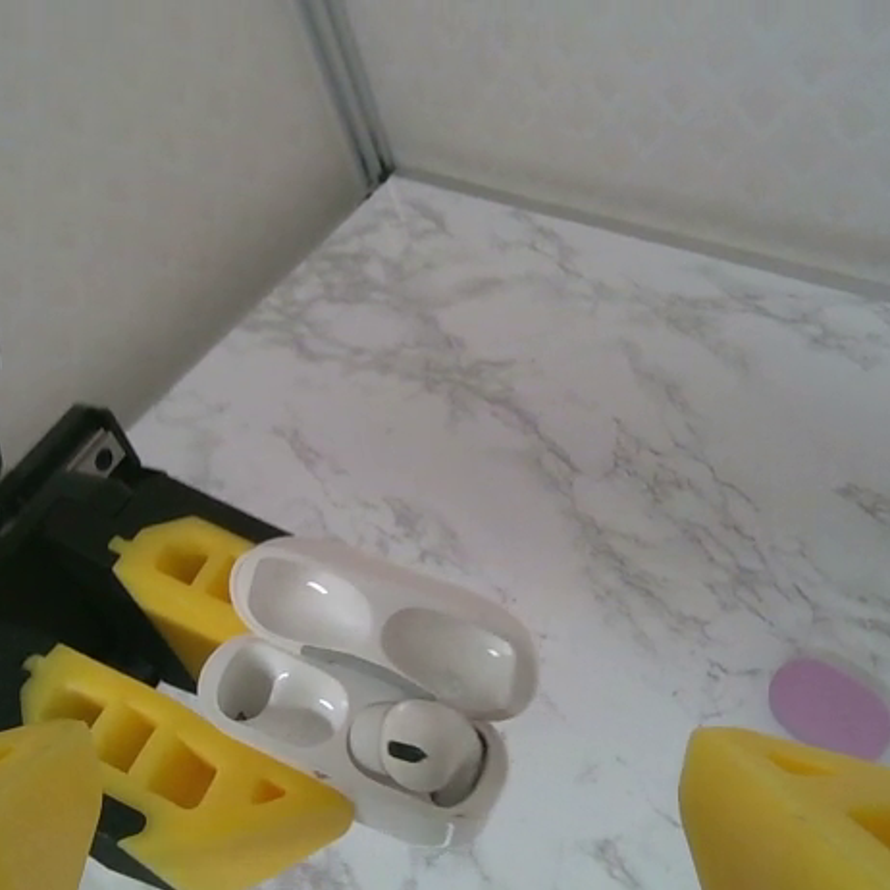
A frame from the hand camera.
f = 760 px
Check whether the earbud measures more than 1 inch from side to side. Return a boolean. False
